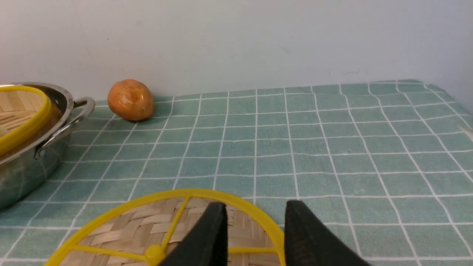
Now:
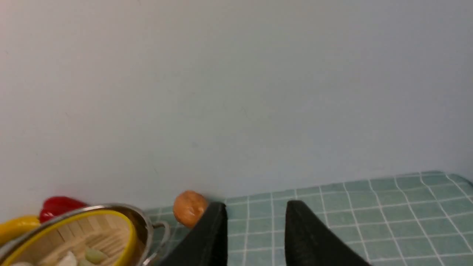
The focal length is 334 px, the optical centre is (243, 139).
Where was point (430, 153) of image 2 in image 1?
[411, 57]
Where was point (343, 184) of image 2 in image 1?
[311, 87]
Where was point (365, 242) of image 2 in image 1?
[328, 138]
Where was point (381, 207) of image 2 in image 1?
[350, 109]
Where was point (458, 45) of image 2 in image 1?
out of view
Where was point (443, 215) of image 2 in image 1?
[418, 118]
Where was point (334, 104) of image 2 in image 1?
out of view
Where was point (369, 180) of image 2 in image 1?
[340, 85]
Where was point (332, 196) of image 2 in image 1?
[296, 97]
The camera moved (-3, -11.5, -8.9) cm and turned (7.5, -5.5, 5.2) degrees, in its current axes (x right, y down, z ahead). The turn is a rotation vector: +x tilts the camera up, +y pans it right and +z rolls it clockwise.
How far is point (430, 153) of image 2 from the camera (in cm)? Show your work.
In image 1: (411, 57)
Lens distortion: small
With the camera's turn undone = (411, 57) rotated by (-7.5, 5.5, -5.2) degrees = (441, 82)
Shift in y = 82 − 153 = -71 px
Pixels from centre = 82 − 139 = -57 px
Depth = (focal length × move down − pixels from centre × move ahead) ÷ shift = (334 × (-11.5) − (-57) × (-8.9)) ÷ (-71) = (-3841 − 507.3) ÷ (-71) = -4348.3 ÷ (-71) = 61.2 cm
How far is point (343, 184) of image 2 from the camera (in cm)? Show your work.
In image 1: (311, 87)
Lens distortion: small
With the camera's turn undone = (311, 87) rotated by (-7.5, 5.5, -5.2) degrees = (341, 123)
Shift in y = 123 − 184 = -61 px
Pixels from centre = 123 − 139 = -16 px
Depth = (focal length × move down − pixels from centre × move ahead) ÷ shift = (334 × (-11.5) − (-16) × (-8.9)) ÷ (-61) = (-3841 − 142.4) ÷ (-61) = -3983.4 ÷ (-61) = 65.3 cm
